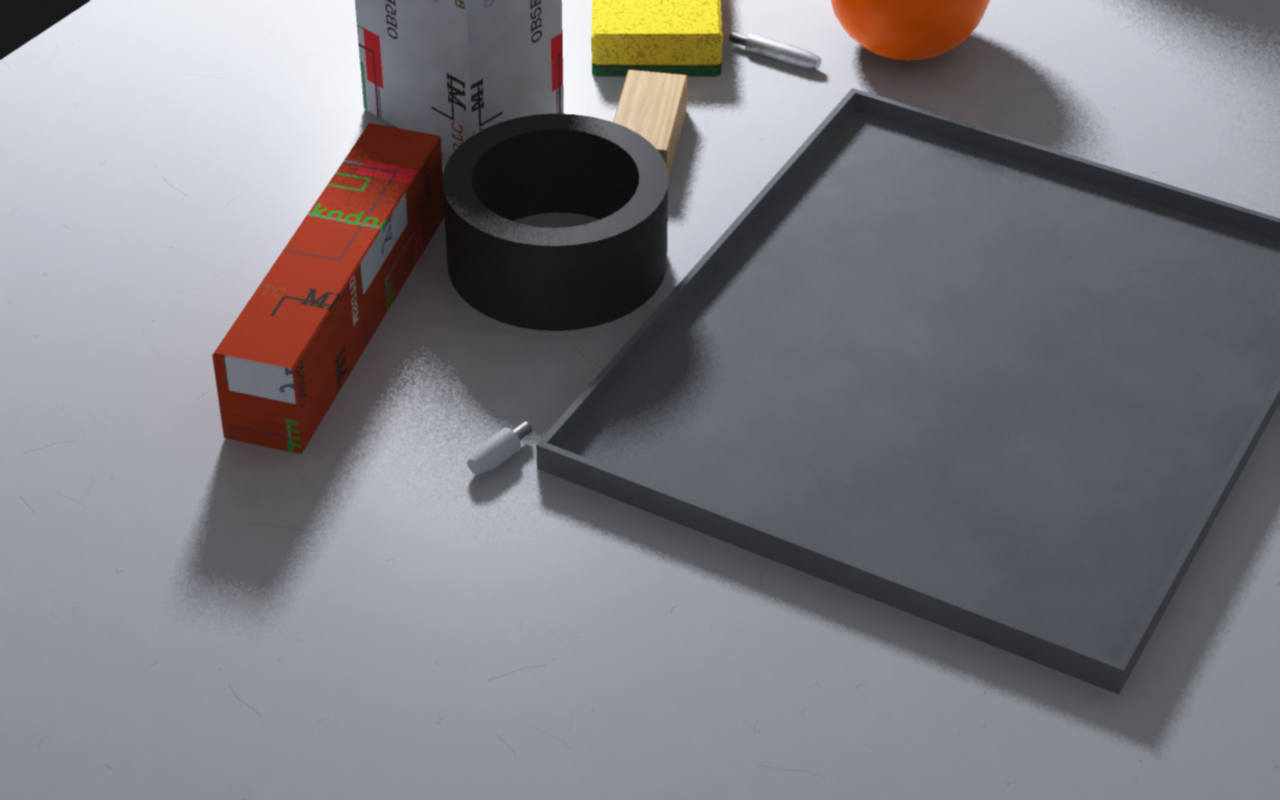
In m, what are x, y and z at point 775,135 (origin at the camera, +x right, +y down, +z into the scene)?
(0.067, -0.131, 1.218)

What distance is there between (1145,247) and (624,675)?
1.187 feet

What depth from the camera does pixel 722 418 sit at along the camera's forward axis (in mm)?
1052

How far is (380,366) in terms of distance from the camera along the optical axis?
1082mm

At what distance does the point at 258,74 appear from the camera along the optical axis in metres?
1.26

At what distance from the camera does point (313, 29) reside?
1289 millimetres

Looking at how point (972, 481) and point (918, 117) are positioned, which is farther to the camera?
point (918, 117)

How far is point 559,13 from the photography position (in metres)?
1.19

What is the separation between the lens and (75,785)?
90.1 cm

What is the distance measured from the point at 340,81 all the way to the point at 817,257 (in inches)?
10.98

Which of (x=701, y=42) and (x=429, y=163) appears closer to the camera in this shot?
(x=429, y=163)

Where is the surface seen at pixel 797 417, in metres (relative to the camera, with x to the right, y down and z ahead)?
(0.068, 0.008, 1.053)

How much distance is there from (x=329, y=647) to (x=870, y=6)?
1.525ft

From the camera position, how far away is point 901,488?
1.02m

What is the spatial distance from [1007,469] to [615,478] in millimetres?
165

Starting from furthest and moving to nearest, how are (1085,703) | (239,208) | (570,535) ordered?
(239,208) > (570,535) > (1085,703)

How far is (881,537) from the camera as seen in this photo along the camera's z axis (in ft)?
3.27
